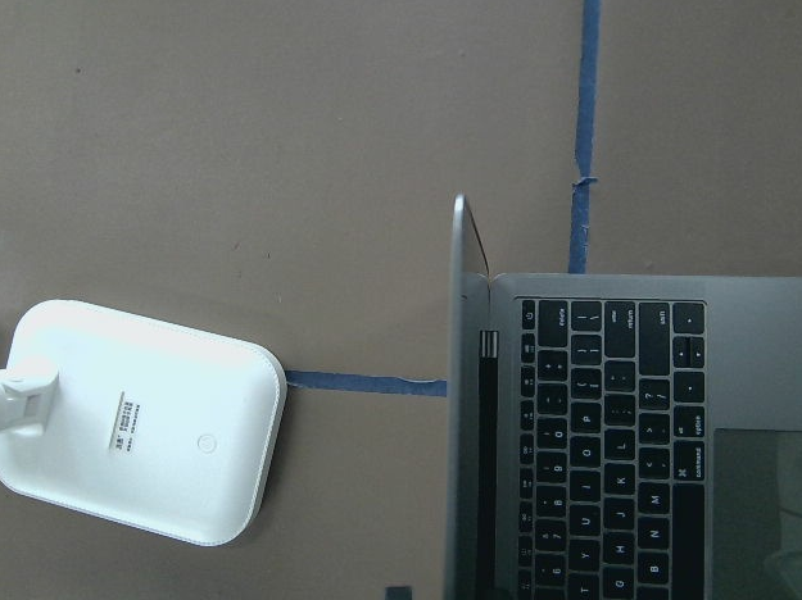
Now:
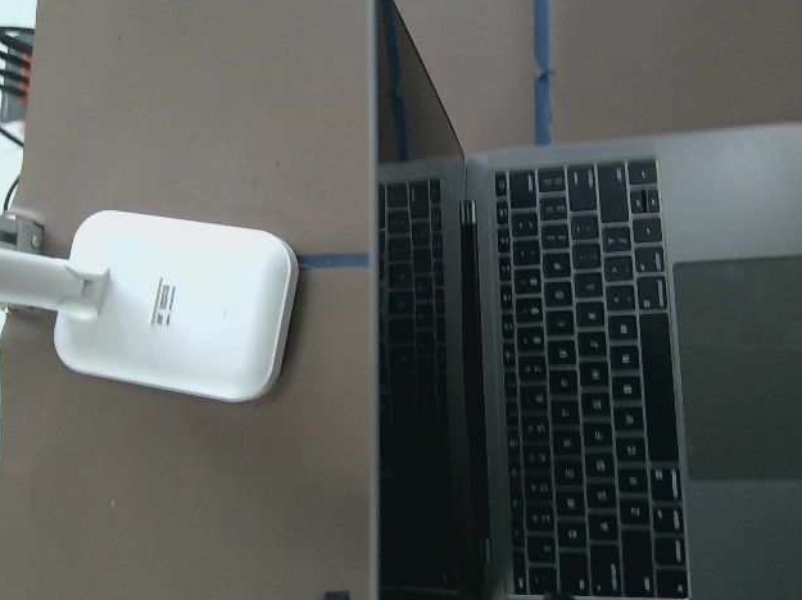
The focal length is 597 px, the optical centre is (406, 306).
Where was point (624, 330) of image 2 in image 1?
[655, 500]
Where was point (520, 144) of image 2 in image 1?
[552, 264]
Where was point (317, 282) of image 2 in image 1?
[309, 405]
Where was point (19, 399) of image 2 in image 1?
out of view
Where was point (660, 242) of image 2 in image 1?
[702, 403]
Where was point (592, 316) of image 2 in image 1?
[621, 480]
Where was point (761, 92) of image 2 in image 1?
out of view
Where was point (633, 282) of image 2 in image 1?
[669, 447]
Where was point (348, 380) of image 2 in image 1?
[340, 523]
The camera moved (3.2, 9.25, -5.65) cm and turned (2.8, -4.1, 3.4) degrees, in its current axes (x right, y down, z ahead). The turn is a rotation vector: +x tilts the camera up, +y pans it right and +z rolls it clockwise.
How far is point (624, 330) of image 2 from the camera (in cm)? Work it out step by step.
Match in image 1: (655, 500)
Lens distortion: small
Without the rotation = (655, 500) rotated by (-2.8, 4.1, -3.4) degrees = (724, 523)
Shift in y = 523 - 330 = 193 px
Pixels from centre = 523 - 306 = 217 px
Depth = (focal length * move down - pixels from centre * move ahead) / shift = (597 * 9.25 - 217 * (-5.65)) / 193 = (5522.25 - (-1226.05)) / 193 = 6748.3 / 193 = 35.0 cm
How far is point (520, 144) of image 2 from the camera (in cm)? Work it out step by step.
Match in image 1: (552, 264)
Lens distortion: small
Without the rotation = (552, 264) rotated by (-2.8, 4.1, -3.4) degrees = (596, 283)
Shift in y = 283 - 144 = 139 px
Pixels from centre = 283 - 306 = -23 px
Depth = (focal length * move down - pixels from centre * move ahead) / shift = (597 * 9.25 - (-23) * (-5.65)) / 139 = (5522.25 - 129.95) / 139 = 5392.3 / 139 = 38.8 cm
